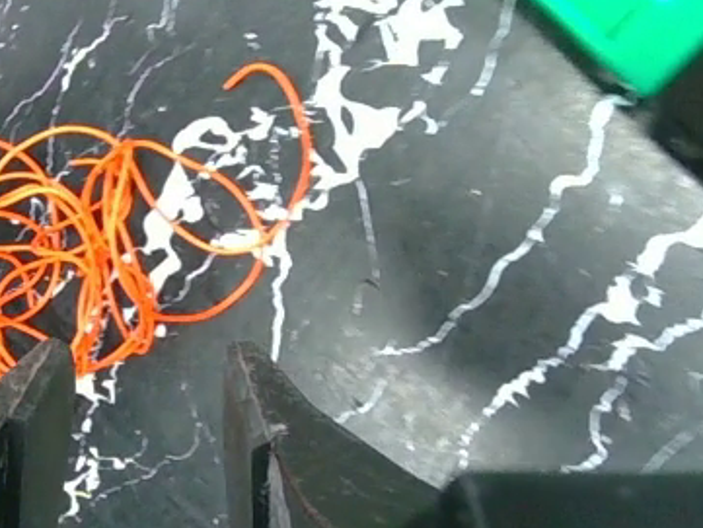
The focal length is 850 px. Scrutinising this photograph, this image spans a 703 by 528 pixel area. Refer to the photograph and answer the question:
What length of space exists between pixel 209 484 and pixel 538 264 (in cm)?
12.8

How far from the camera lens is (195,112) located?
278 millimetres

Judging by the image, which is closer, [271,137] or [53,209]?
[271,137]

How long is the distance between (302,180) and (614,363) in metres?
0.103

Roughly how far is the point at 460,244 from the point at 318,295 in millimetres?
46

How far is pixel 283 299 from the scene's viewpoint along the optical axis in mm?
273

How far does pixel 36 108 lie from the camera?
0.964 ft

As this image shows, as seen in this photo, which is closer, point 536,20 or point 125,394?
point 536,20

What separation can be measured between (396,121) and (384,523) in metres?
0.201

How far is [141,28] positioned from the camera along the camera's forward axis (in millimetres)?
282

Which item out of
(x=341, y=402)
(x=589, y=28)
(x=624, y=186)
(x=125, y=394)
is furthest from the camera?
(x=125, y=394)

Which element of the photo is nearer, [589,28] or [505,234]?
[589,28]

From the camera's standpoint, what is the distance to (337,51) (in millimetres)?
265

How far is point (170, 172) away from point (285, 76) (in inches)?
1.99

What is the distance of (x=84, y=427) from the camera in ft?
0.967

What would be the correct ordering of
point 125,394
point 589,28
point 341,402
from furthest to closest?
point 125,394, point 341,402, point 589,28

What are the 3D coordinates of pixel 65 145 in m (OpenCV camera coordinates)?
(-0.103, -0.043, 0.291)

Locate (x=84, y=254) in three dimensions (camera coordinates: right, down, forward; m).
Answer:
(-0.095, -0.004, 0.291)

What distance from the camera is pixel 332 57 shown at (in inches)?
10.45

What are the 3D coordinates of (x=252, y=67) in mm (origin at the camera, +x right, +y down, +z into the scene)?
(-32, -63, 267)

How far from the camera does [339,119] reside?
26.6cm

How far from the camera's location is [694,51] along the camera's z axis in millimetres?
200

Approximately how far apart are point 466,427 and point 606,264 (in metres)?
0.061
